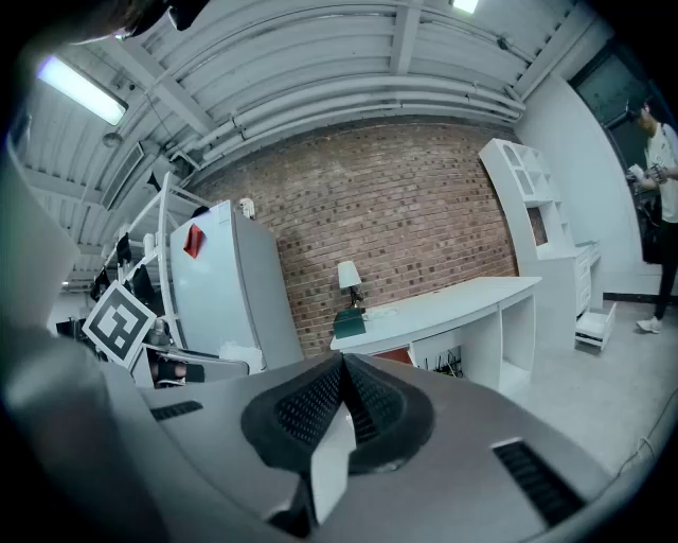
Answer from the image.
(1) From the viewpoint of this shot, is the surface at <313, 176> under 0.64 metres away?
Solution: no
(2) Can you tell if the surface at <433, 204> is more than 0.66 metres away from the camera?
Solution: yes
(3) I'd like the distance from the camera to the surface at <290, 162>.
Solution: approximately 1.40 metres
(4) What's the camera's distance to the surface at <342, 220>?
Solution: approximately 1.33 metres
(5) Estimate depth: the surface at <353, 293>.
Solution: approximately 1.20 metres
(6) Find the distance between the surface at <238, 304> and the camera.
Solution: approximately 0.69 metres
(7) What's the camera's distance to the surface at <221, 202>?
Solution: approximately 1.45 metres
